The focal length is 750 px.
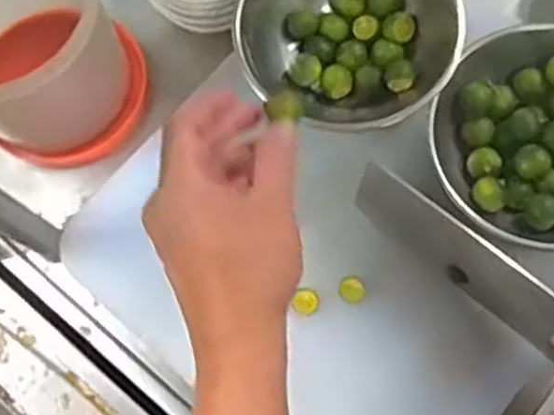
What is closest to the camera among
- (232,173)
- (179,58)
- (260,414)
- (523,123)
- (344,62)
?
(260,414)

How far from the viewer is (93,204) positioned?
24.88 inches

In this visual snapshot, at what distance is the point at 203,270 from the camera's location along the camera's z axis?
40.1 cm

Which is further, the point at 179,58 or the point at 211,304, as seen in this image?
the point at 179,58

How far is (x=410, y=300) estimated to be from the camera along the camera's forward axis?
0.565 meters

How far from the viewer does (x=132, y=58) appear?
2.163 feet

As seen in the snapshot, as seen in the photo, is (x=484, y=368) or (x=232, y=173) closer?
(x=232, y=173)

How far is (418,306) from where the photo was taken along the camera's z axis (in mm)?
564

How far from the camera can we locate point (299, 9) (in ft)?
2.014

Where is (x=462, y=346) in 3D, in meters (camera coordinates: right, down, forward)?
(0.140, 0.104, 0.559)

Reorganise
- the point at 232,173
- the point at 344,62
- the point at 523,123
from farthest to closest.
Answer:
1. the point at 344,62
2. the point at 523,123
3. the point at 232,173

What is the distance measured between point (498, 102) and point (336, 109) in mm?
131

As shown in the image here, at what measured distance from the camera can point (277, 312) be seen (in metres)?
0.406

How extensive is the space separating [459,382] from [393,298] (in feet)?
0.257

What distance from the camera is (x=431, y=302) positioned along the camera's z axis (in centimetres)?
56.4

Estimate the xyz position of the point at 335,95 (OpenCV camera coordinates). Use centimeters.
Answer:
(4.8, -9.1, 60.2)

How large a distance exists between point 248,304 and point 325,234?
0.597ft

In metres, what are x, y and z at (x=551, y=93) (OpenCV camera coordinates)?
(0.212, -0.088, 0.557)

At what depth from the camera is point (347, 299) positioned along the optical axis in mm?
565

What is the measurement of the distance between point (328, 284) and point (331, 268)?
12mm

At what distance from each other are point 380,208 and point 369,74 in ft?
0.365

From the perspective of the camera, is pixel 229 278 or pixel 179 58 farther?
pixel 179 58

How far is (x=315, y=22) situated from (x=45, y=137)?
0.763 feet
